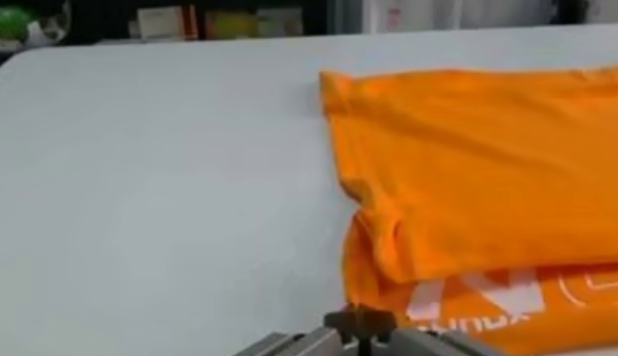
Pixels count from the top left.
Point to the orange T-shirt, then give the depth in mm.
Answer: (586, 180), 328 millimeters
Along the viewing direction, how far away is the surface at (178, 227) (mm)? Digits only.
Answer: 303
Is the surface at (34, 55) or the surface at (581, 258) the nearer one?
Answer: surface at (581, 258)
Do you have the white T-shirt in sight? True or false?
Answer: false
